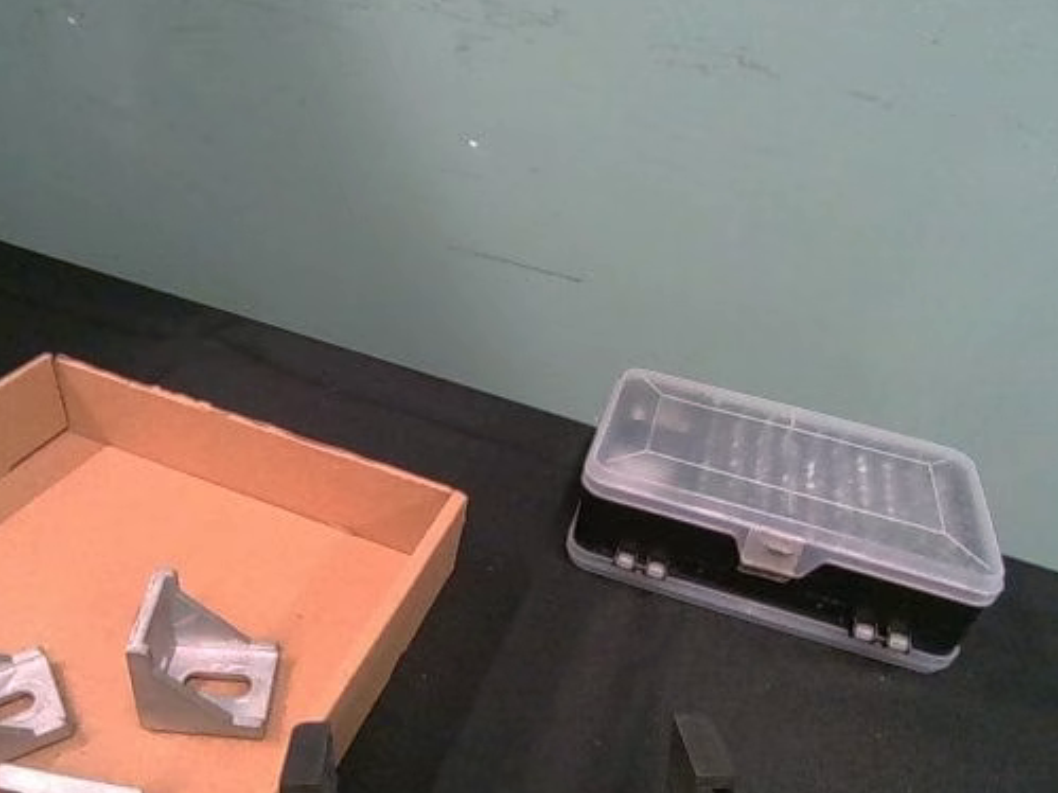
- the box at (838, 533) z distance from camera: 307 mm.
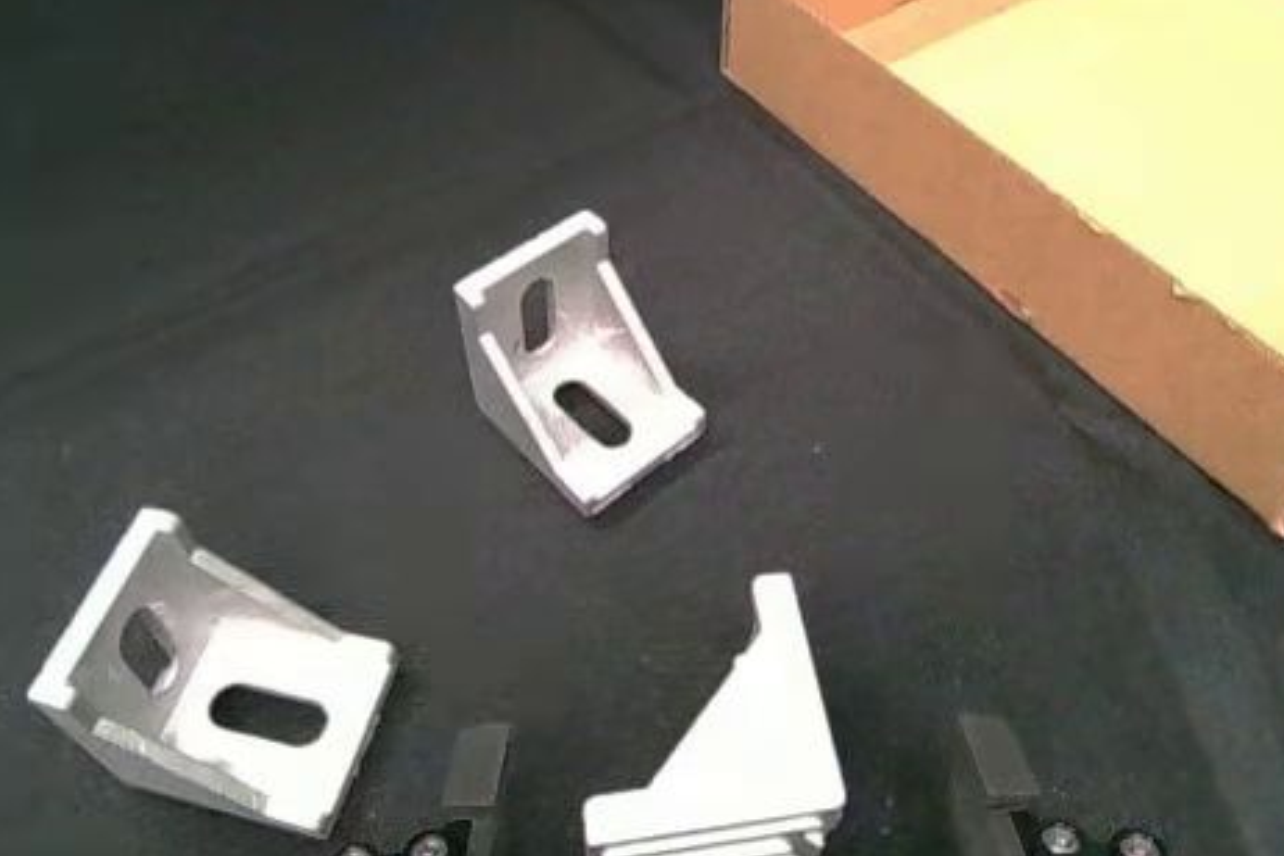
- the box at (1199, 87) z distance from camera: 330 mm.
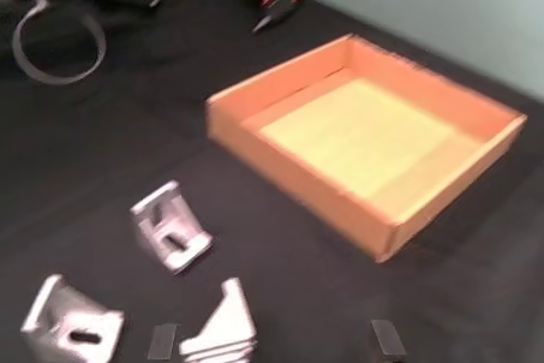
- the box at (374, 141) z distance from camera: 445 mm.
